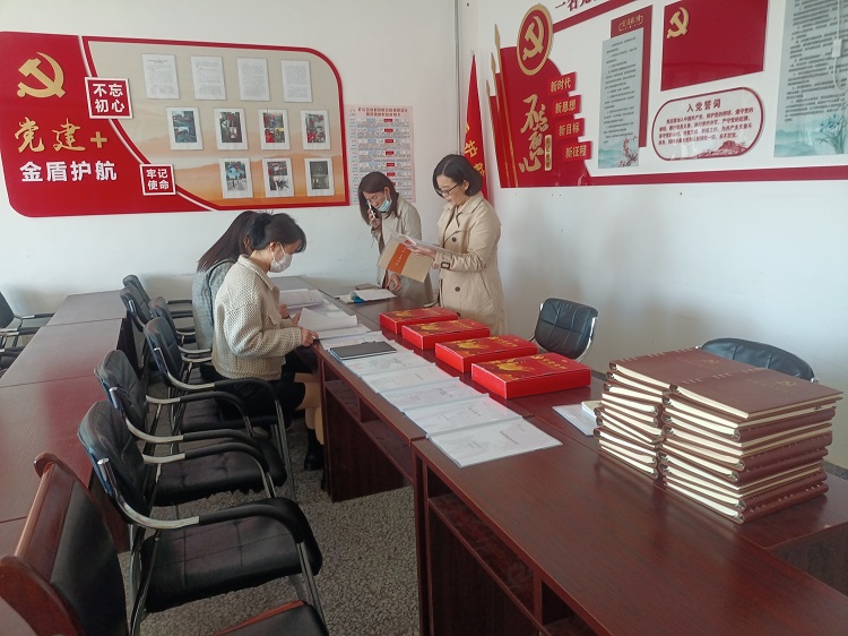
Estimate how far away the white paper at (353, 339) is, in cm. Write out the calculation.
Endpoints: (320, 344), (384, 336)
Real size ~ 29.2 cm
Size in pixels = sqrt((384 - 320)**2 + (344 - 336)**2) = 64 px
Focal length ~ 660 px
Depth = focal length * real size / size in pixels = 660 * 29.2 / 64 = 301.1 cm
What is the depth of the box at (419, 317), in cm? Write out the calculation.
Endpoints: (379, 324), (457, 313)
Real size ~ 39.1 cm
Size in pixels = sqrt((457 - 379)**2 + (324 - 313)**2) = 79 px
Depth = focal length * real size / size in pixels = 660 * 39.1 / 79 = 326.7 cm
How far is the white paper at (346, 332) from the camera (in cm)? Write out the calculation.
Endpoints: (318, 336), (369, 328)
Real size ~ 25.1 cm
Size in pixels = sqrt((369 - 318)**2 + (336 - 328)**2) = 52 px
Depth = focal length * real size / size in pixels = 660 * 25.1 / 52 = 318.6 cm
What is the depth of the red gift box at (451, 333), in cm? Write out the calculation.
Endpoints: (403, 339), (488, 328)
Real size ~ 38.6 cm
Size in pixels = sqrt((488 - 403)**2 + (339 - 328)**2) = 86 px
Depth = focal length * real size / size in pixels = 660 * 38.6 / 86 = 296.2 cm
